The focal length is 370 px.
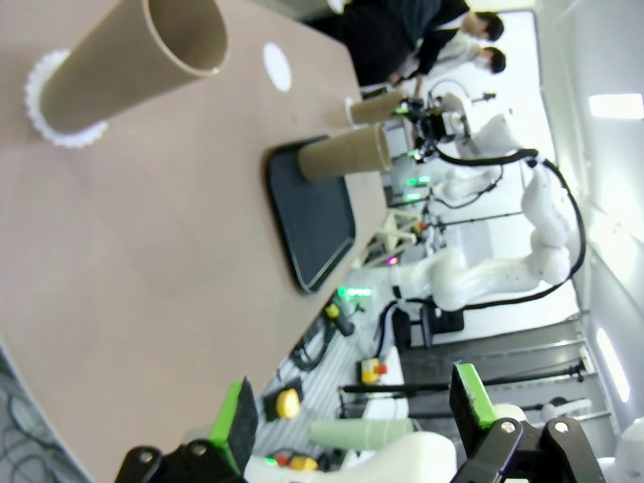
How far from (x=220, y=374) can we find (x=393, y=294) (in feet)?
2.75

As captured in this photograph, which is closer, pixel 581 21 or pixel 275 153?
pixel 275 153

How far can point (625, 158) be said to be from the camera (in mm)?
2560

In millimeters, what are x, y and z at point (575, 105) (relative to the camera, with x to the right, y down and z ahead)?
(2912, -1633, 3276)

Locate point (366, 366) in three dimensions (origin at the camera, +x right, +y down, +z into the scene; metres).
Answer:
(0.160, 0.422, 1.246)

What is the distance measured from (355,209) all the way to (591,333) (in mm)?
4479

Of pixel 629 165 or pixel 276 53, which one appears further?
pixel 629 165

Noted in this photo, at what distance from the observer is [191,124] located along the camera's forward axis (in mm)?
416

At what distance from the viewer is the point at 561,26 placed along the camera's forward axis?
286.5 cm

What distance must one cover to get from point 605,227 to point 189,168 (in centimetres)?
438.1

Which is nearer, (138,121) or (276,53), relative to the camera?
(138,121)

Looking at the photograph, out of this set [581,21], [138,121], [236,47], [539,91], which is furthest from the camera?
[539,91]

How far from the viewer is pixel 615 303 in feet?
10.45

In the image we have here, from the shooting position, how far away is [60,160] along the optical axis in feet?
0.83

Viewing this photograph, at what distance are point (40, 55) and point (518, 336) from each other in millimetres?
4725

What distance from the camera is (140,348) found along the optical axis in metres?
0.32

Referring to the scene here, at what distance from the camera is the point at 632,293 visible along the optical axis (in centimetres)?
276.6

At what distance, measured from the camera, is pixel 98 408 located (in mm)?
259

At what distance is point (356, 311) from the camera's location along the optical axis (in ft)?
3.90

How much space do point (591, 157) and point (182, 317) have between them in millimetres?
4422

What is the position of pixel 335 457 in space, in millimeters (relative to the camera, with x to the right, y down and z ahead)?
(40, 607, 942)

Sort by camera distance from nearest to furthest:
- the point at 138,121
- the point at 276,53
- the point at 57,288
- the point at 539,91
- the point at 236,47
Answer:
the point at 57,288, the point at 138,121, the point at 236,47, the point at 276,53, the point at 539,91

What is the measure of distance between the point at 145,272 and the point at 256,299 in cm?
19.6
